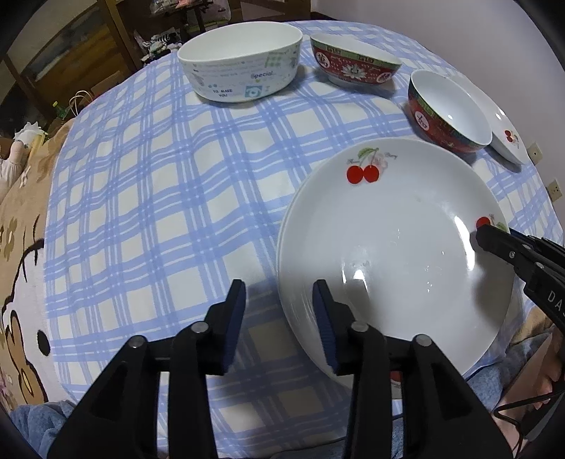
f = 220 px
camera-nearest of the white cherry plate @ (395, 247) and the table @ (159, 211) ... The white cherry plate
the point at (425, 189) observed depth ... 148 mm
camera depth of the point at (316, 274) ... 136 mm
the point at (439, 262) depth estimate ... 136 mm
the point at (242, 408) distance from lens ... 125 mm
z offset the point at (418, 67) from the point at (350, 288) ... 97 mm
the point at (134, 125) z-depth ... 224 mm
